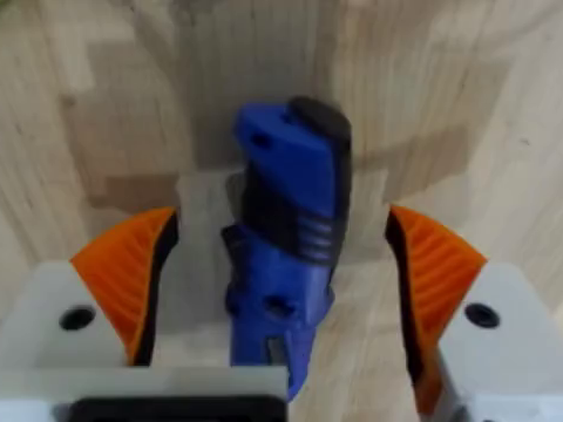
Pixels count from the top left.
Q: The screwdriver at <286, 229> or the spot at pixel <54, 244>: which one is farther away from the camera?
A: The spot at pixel <54, 244> is deeper.
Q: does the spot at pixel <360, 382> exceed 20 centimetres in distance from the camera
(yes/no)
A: yes
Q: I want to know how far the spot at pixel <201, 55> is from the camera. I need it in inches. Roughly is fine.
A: It's roughly 6 inches from the lens.
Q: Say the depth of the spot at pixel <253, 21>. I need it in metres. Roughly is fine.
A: Looks like 0.15 metres.
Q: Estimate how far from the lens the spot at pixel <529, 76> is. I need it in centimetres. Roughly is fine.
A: Depth: 19 centimetres.
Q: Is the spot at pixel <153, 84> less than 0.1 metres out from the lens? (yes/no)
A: no
